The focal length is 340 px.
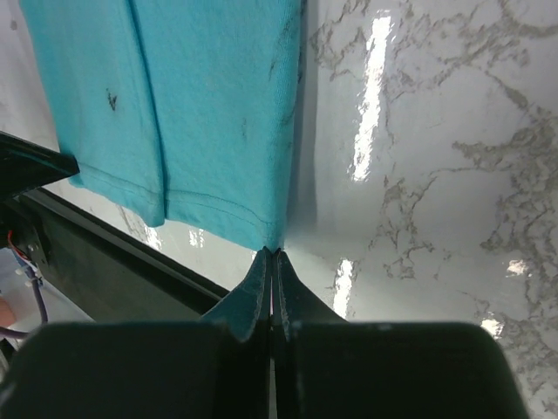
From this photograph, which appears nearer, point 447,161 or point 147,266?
point 447,161

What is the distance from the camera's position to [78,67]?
0.198m

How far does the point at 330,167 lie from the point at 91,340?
4.42 inches

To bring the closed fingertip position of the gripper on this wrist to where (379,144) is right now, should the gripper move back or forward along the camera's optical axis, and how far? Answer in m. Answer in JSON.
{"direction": "back", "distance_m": 0.030}

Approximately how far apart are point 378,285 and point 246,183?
71 mm

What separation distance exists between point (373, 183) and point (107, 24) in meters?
0.149

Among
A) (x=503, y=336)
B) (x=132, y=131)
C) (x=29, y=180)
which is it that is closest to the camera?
(x=503, y=336)

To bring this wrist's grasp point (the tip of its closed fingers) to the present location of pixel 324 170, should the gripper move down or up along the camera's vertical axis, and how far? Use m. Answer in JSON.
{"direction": "up", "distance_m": 0.037}

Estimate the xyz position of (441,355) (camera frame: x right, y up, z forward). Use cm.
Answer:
(1.5, -1.4, 3.2)

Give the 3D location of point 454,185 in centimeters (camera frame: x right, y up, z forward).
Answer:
(5.7, 0.8, 11.0)

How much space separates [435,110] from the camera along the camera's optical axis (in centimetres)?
10.4

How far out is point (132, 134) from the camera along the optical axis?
184mm

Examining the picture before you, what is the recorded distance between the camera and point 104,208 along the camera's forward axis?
267 mm

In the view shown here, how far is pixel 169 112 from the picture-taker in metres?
0.161

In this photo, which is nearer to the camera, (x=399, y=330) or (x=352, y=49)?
(x=399, y=330)

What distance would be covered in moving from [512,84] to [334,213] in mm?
73

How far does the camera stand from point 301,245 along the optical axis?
0.522 ft

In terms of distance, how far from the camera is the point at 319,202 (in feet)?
0.471

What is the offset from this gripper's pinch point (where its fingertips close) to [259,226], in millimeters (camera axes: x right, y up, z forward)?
(-6, 14, 0)

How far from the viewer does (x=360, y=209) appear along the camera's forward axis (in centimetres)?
13.3

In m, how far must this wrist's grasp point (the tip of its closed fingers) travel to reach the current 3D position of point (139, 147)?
0.098

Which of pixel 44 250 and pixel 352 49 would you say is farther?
pixel 44 250

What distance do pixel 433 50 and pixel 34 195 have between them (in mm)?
395

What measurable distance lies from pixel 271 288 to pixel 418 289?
0.064 m

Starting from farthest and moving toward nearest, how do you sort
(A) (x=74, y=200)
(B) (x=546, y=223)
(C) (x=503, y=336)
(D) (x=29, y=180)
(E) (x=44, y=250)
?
(E) (x=44, y=250)
(A) (x=74, y=200)
(D) (x=29, y=180)
(C) (x=503, y=336)
(B) (x=546, y=223)

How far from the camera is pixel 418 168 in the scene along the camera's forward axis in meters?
0.114

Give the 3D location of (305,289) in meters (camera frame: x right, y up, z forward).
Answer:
(0.008, -0.023, 0.100)
